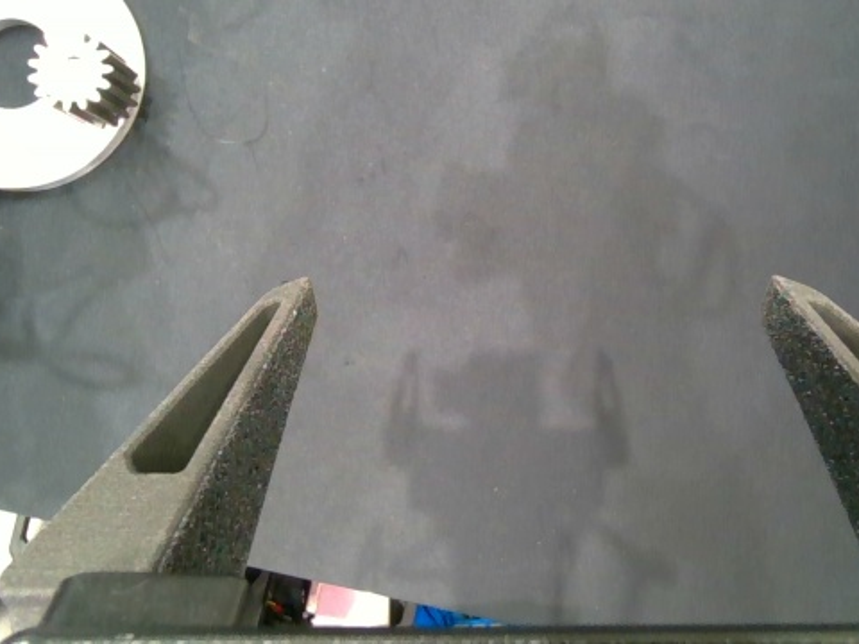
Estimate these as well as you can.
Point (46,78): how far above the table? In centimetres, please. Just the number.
3.6
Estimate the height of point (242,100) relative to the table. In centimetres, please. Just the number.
0.0
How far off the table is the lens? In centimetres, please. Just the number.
32.6
